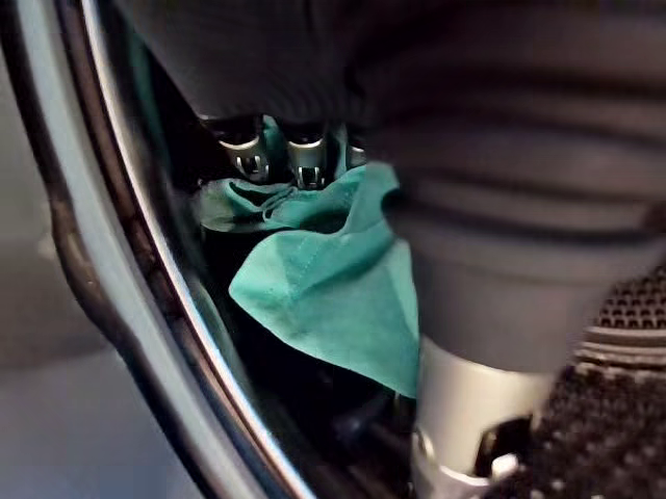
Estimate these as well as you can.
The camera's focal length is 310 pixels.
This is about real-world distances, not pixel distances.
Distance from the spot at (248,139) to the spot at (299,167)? 0.025 meters
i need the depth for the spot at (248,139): 0.105 meters
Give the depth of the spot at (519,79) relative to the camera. 0.051 meters
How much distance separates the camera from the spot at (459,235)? 0.050 meters
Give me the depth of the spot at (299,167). 0.126 meters
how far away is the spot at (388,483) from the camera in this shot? 0.086 meters
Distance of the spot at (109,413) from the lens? 0.099 meters
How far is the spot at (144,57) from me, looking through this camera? 0.085 meters
